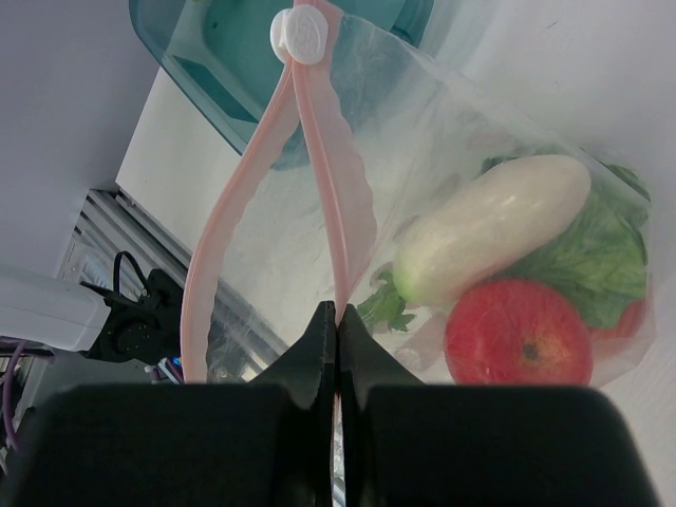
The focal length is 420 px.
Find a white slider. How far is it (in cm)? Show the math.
Pixel: (300, 34)
Edge pixels: (270, 34), (327, 34)
Span in the image = 327 - 270 = 57 px
True span ≈ 1.8 cm
Depth = focal length × true span / span in the image = 420 × 1.8 / 57 = 13.3 cm
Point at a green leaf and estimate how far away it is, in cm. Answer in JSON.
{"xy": [607, 254], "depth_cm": 26.4}
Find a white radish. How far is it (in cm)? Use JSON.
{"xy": [496, 222], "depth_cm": 24.9}
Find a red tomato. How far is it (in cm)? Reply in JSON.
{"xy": [518, 333], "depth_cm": 23.5}
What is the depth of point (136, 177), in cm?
61.2
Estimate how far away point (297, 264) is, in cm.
47.1
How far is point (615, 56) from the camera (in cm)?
32.6
